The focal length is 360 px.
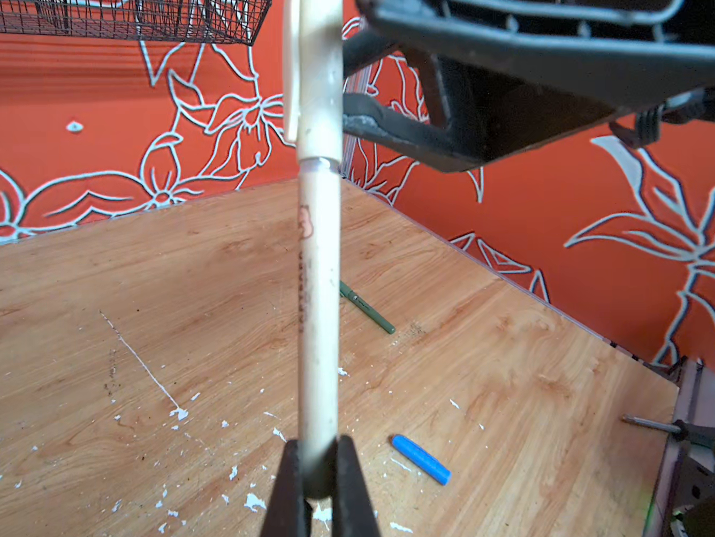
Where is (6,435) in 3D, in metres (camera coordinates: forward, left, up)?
(0.285, 0.309, -0.137)

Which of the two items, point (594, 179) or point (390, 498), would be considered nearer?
point (390, 498)

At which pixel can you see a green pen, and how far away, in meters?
[365,307], 0.517 meters

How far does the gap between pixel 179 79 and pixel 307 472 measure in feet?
2.09

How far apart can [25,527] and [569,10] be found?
41.0 centimetres

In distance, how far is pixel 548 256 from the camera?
2.293ft

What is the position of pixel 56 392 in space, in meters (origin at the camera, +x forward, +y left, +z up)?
(0.324, 0.296, -0.114)

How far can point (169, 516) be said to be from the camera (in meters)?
0.28

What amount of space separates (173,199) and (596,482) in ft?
2.33

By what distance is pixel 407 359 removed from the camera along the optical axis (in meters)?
0.47

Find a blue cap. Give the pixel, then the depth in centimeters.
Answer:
(419,459), 36.5 centimeters

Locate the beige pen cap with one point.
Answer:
(316,54)

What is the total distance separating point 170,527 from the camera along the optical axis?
10.87 inches

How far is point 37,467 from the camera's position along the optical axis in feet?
0.91

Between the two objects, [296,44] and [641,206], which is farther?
[641,206]

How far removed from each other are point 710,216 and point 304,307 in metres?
0.68

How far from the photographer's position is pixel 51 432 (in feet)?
0.98

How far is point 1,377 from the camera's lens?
0.32 m

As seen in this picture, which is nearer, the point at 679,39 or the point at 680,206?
the point at 679,39

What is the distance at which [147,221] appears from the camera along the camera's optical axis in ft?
1.83
